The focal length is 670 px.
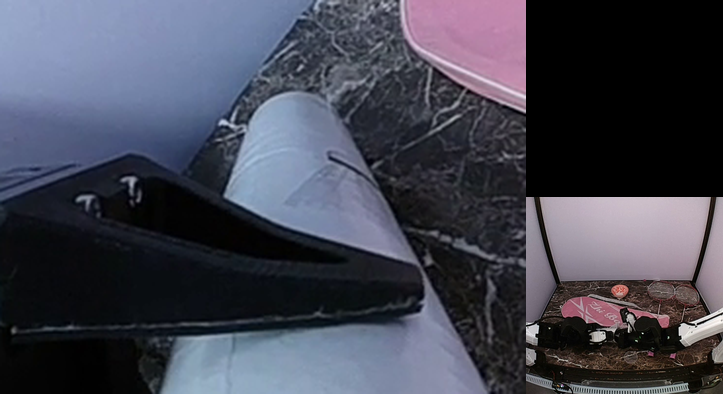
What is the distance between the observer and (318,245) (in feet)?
0.397

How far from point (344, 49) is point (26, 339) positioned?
435 mm

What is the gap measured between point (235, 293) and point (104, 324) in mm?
22

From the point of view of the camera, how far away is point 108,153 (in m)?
0.604

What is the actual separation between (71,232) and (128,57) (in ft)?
1.667

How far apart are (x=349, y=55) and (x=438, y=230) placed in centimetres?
20.8

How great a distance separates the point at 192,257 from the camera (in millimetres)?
106

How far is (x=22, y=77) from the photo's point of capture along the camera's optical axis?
551 millimetres

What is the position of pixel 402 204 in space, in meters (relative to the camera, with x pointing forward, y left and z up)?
(0.367, -0.077, -0.004)

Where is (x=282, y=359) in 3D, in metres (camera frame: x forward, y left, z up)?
(0.105, -0.003, -0.026)

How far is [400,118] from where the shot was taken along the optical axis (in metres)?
0.410

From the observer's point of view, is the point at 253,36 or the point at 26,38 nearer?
the point at 26,38

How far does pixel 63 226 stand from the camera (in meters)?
0.104

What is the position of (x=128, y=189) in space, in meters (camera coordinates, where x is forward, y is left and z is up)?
(0.114, 0.023, 0.001)

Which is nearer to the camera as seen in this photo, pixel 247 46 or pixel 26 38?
pixel 26 38

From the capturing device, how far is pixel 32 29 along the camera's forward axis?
545mm

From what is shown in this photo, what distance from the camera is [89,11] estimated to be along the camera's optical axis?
56.1 cm

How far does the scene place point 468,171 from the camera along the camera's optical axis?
1.124ft

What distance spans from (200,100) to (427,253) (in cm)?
34.8

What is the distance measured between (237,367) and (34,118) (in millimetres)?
509
